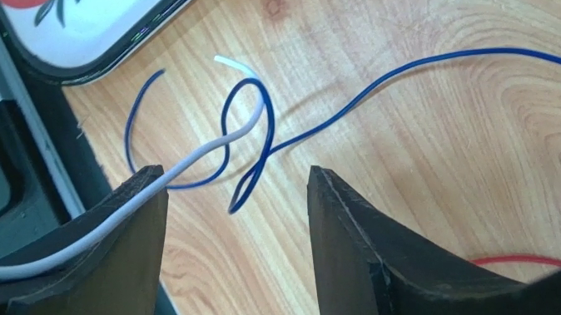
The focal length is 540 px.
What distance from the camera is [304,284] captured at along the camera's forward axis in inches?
8.75

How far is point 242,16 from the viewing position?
220mm

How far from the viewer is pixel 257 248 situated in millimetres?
228

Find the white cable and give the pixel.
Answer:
(86, 241)

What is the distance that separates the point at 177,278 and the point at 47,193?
0.084 m

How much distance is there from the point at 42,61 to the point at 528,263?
0.218 m

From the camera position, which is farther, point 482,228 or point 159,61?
point 159,61

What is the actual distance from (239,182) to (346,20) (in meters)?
0.080

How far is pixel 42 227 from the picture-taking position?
10.61 inches

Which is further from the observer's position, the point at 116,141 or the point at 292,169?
the point at 116,141

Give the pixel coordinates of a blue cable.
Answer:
[271,115]

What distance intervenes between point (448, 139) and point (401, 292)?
5.41 inches

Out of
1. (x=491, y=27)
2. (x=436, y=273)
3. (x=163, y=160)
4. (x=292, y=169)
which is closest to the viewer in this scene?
(x=436, y=273)

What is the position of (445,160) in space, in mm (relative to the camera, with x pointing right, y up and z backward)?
(58, -1, -197)

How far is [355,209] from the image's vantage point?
0.111m

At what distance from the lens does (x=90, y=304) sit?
77mm

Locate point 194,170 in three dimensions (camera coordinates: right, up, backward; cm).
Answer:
(-3.8, -0.6, -23.6)

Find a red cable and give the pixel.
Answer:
(529, 258)

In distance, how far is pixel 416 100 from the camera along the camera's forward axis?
198mm

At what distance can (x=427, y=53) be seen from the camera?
7.67 inches
